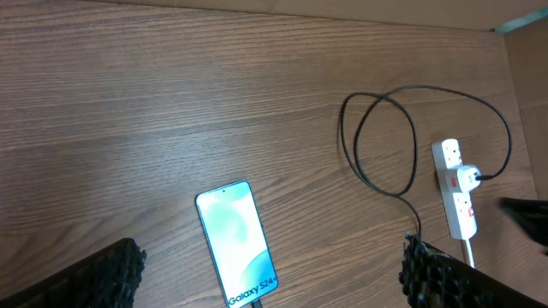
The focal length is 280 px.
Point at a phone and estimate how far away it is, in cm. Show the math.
Location: (225, 204)
Endpoints: (211, 252), (265, 236)
Span in pixels = √((265 - 211)² + (252 - 236)²) = 56 px
Actual span ≈ 7.5 cm
Depth = focal length × actual span / span in pixels = 280 × 7.5 / 56 = 37.5 cm
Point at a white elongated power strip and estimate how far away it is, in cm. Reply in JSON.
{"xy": [446, 151], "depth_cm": 56.3}
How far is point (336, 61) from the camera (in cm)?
49.1
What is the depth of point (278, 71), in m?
0.44
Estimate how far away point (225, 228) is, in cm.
36.4
